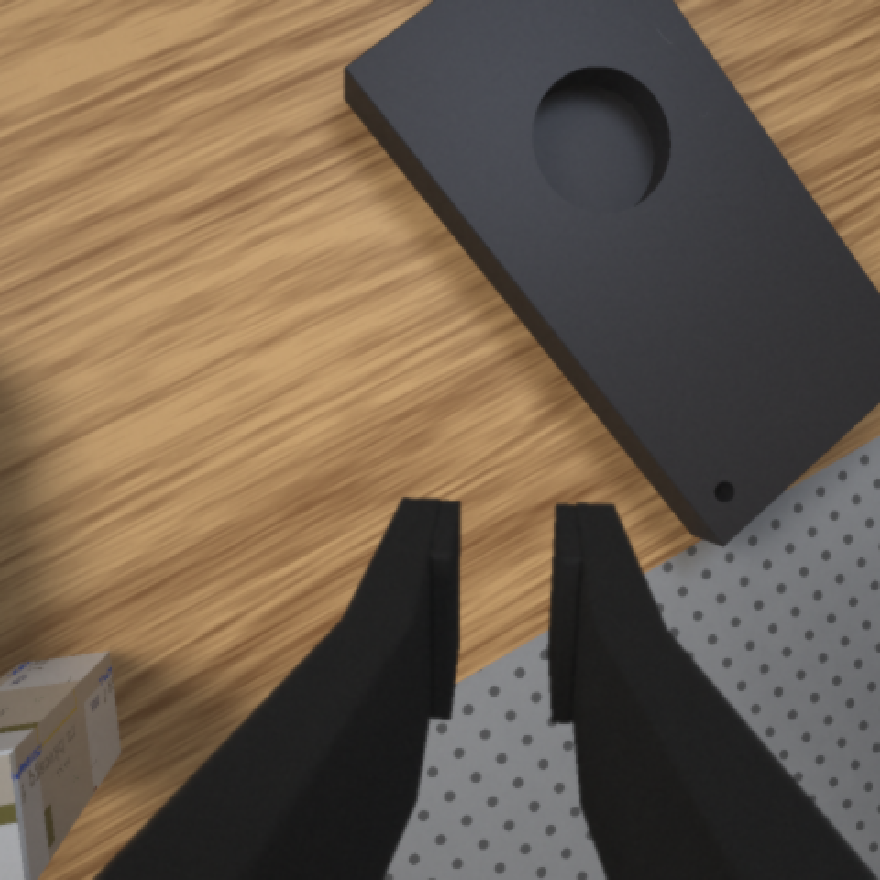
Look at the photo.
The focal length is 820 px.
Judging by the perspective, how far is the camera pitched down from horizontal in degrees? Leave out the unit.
83
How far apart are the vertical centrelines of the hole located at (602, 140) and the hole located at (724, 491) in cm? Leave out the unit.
11
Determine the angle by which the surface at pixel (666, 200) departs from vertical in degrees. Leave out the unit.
90
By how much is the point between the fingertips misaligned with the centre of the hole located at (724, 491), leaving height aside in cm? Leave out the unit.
9
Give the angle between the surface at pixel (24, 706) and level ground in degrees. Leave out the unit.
90
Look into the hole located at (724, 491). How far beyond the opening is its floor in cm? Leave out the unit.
1
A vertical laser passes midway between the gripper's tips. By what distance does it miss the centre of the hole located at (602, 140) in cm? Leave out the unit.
11
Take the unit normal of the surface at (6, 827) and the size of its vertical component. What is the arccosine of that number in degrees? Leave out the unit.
0
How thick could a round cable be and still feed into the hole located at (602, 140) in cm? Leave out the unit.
4
